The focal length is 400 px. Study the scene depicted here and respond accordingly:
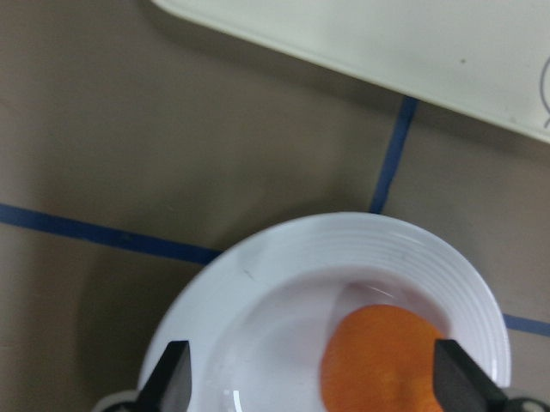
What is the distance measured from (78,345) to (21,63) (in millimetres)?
154

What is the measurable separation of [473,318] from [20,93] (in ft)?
0.93

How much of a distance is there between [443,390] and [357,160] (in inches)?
5.44

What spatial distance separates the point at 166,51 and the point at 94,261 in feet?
0.40

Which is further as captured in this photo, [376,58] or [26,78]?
[376,58]

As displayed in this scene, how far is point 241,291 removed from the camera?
0.21 meters

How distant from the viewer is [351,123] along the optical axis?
0.23m

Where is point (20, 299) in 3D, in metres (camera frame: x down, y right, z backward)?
(0.050, -0.140, -0.216)

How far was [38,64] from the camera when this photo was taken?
197 mm

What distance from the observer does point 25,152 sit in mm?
204

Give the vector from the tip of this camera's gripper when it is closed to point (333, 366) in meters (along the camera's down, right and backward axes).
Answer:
(0.032, 0.019, -0.063)

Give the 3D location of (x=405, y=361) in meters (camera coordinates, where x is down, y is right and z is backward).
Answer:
(0.080, 0.066, -0.207)

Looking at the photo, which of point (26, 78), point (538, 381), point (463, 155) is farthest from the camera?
point (538, 381)

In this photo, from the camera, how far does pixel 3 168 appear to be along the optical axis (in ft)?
0.67

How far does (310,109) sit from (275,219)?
0.220ft

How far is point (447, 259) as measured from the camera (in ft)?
0.76

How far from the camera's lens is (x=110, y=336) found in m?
0.23

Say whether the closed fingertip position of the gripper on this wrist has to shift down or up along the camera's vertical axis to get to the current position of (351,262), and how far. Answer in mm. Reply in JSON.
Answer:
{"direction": "up", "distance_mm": 26}

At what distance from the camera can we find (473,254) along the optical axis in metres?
0.27

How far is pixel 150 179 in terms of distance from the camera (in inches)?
8.60

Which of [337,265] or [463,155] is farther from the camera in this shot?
[463,155]

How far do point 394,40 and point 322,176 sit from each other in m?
0.09

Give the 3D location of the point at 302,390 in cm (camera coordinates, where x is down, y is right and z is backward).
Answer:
(11.8, 1.6, -25.6)

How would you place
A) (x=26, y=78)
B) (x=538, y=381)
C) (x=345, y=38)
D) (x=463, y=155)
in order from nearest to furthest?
(x=26, y=78), (x=345, y=38), (x=463, y=155), (x=538, y=381)

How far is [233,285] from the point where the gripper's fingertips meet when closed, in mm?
63

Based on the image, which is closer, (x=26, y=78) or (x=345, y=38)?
(x=26, y=78)

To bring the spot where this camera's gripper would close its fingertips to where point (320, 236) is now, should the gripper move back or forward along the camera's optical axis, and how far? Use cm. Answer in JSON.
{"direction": "forward", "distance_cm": 5.3}
